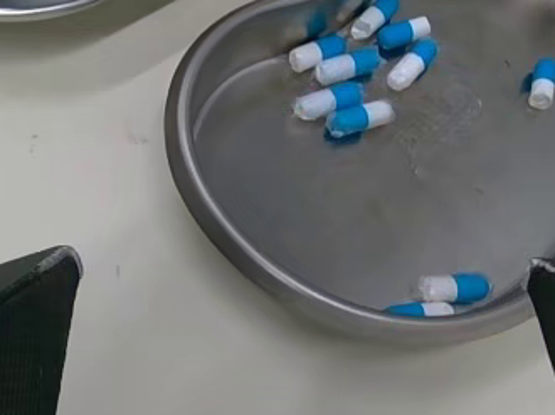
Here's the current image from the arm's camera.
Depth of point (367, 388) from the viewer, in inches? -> 6.6in
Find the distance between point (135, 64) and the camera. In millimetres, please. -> 197mm
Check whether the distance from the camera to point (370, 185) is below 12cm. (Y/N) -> N
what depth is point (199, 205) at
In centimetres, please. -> 15.7cm
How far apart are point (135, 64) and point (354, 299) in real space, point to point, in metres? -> 0.095m
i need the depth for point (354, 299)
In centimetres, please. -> 17.5cm
